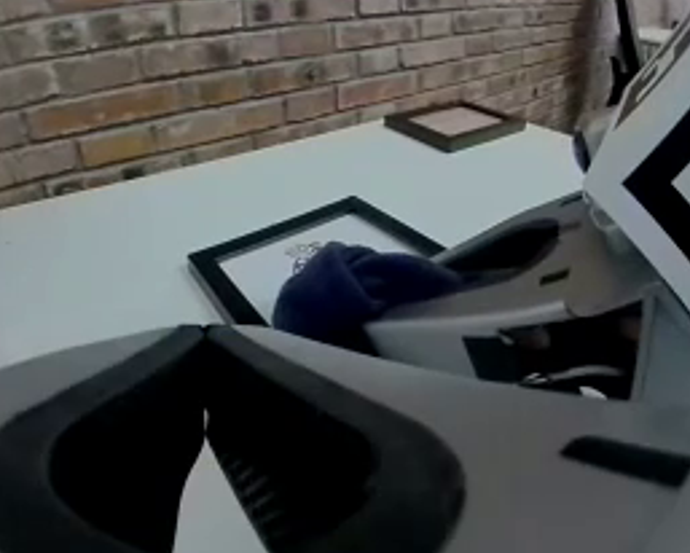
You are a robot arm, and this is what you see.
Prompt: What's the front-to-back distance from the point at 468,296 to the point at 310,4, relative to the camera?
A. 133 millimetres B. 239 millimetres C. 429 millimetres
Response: C.

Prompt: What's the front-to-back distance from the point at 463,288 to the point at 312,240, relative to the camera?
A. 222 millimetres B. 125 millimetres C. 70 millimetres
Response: B.

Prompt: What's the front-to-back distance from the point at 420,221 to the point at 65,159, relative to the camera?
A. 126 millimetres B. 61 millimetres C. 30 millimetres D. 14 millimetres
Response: A.

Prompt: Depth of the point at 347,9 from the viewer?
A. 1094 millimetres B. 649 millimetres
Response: B.

